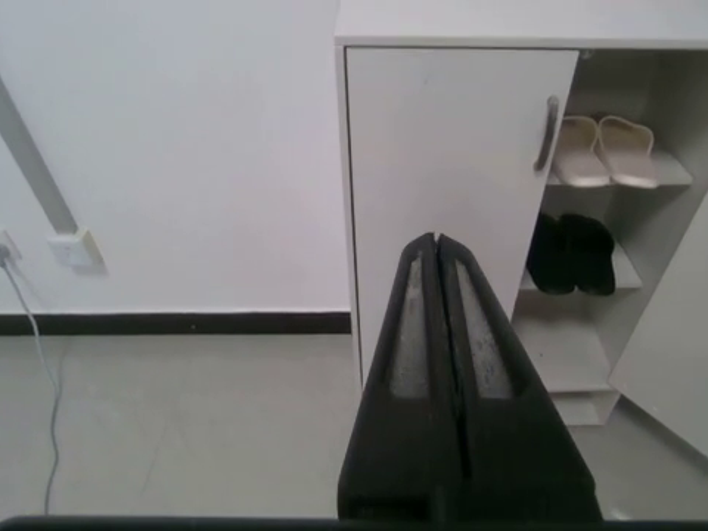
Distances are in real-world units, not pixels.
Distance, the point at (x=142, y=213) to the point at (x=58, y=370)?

about 43.0 centimeters

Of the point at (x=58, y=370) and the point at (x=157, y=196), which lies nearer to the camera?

the point at (x=157, y=196)

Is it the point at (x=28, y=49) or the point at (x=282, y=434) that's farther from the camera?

the point at (x=282, y=434)

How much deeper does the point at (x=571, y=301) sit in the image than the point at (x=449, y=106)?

about 48.1 centimeters

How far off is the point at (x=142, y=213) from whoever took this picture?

about 91.1 centimeters

